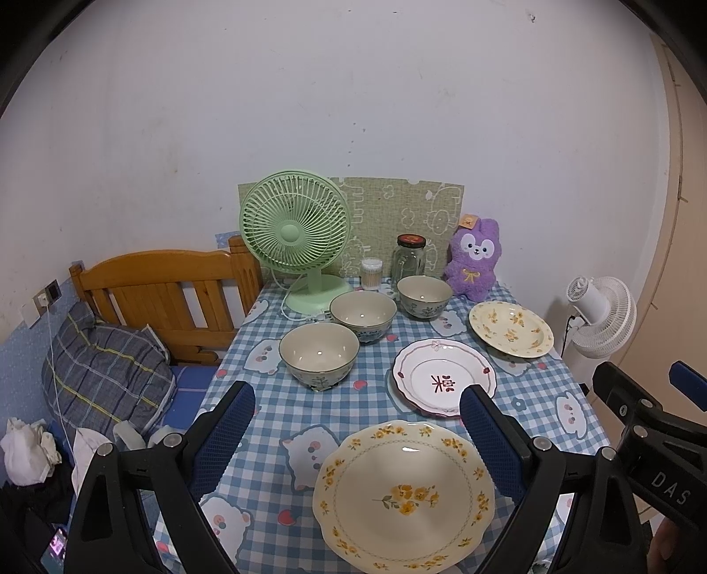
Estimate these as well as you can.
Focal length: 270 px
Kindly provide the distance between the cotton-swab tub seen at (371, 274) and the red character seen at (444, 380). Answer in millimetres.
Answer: 343 mm.
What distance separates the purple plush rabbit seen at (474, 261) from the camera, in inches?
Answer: 24.9 in.
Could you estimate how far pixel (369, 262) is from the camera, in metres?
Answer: 0.687 m.
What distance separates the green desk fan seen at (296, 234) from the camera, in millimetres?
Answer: 471 mm.
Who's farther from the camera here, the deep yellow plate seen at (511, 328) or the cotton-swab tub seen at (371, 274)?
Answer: The cotton-swab tub.
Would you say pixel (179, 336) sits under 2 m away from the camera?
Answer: Yes.
